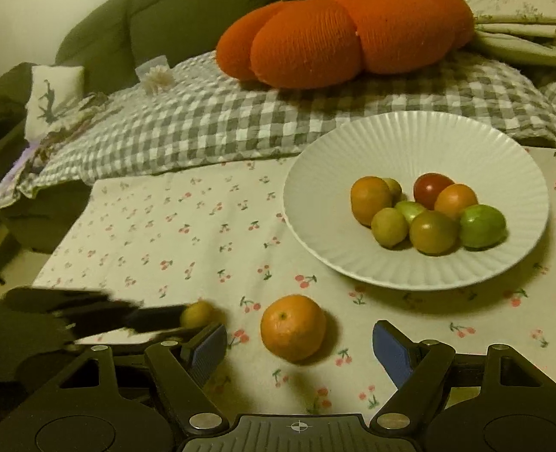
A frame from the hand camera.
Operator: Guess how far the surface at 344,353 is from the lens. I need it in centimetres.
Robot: Roughly 19.1 cm.
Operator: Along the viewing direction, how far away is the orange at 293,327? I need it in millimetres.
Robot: Roughly 183 mm.
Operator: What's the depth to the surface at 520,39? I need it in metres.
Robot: Roughly 0.317 m.
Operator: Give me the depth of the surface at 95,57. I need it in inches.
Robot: Roughly 39.1 in.
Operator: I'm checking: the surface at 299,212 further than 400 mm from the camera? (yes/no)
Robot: No.
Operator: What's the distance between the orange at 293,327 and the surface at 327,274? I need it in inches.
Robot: Roughly 2.7 in.
